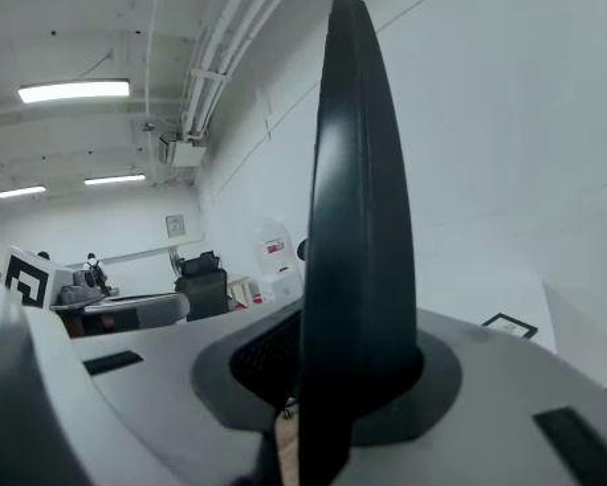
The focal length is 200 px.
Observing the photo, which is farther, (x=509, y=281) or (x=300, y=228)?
(x=300, y=228)

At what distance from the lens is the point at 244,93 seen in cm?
176.7

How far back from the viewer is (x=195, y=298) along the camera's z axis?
1755mm

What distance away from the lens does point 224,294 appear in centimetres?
185.2

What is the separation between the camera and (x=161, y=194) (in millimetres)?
4674

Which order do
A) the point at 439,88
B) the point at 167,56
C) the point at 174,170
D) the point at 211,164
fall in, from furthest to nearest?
the point at 174,170, the point at 211,164, the point at 167,56, the point at 439,88

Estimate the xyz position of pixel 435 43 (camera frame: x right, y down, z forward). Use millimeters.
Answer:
(515, -781, 443)

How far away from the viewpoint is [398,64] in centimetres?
60.2

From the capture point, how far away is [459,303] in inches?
29.01

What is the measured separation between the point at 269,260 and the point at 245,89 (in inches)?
70.34

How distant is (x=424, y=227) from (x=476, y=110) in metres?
0.52

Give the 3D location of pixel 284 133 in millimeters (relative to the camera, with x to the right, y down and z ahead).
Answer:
(-166, -837, 1394)

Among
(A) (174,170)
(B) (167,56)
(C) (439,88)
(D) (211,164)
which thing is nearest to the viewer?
(C) (439,88)

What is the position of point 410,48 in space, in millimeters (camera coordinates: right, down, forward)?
(444, -821, 529)

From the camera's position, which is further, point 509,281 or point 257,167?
point 257,167

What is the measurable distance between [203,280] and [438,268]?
1834mm

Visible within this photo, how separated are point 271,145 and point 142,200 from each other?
15.688 ft

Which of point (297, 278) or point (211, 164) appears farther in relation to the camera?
point (211, 164)

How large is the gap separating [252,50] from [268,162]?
1.27 meters

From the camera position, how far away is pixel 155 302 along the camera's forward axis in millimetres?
174

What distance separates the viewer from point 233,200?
2664mm

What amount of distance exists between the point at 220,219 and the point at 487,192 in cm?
361.2

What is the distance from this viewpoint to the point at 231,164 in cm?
244.3
